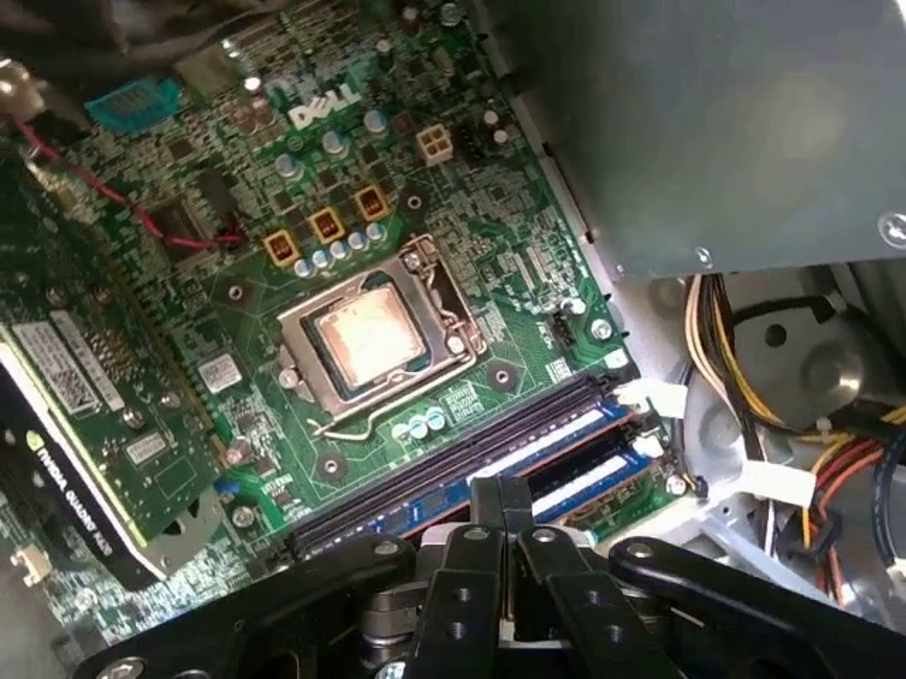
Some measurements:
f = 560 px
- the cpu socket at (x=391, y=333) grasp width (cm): 5.2
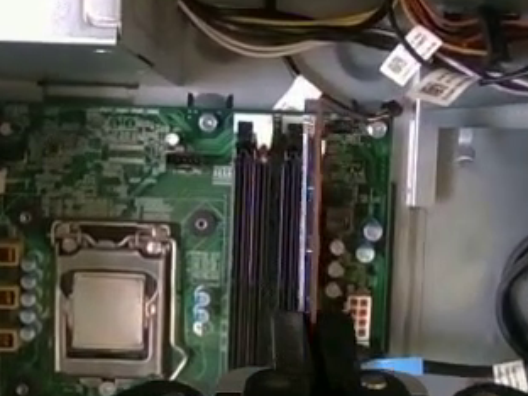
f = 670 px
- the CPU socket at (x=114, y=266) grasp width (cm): 4.9
